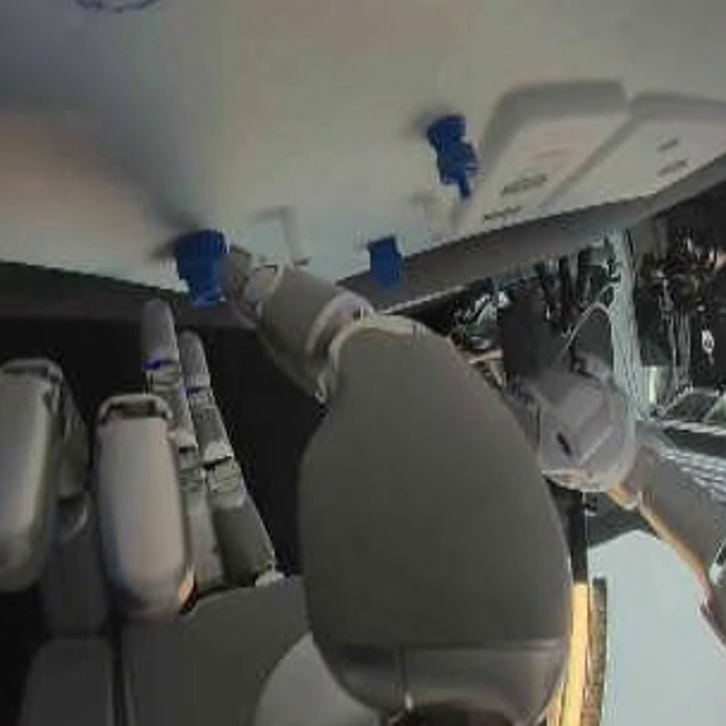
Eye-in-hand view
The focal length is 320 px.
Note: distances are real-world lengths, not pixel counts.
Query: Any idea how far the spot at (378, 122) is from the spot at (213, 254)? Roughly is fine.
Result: about 7 cm
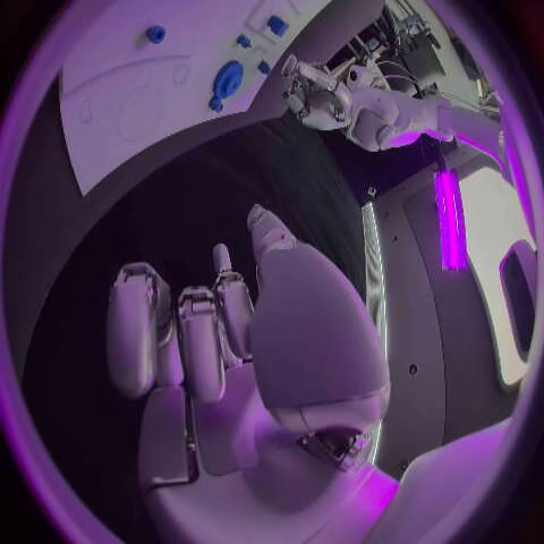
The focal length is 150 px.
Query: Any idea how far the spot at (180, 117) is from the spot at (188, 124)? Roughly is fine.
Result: about 3 cm
